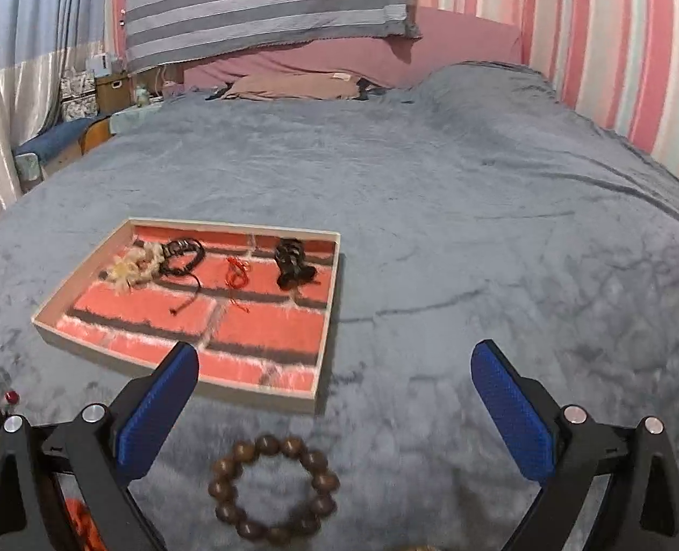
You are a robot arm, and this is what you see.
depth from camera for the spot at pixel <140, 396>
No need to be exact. Its depth is about 75 mm.
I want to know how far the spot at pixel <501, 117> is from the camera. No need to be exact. I'd say 780 mm.
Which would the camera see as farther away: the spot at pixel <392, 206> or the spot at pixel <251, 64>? The more distant is the spot at pixel <251, 64>.
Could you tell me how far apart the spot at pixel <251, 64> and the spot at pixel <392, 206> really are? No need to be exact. roughly 1538 mm
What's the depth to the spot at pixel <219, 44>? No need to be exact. Close to 1430 mm.
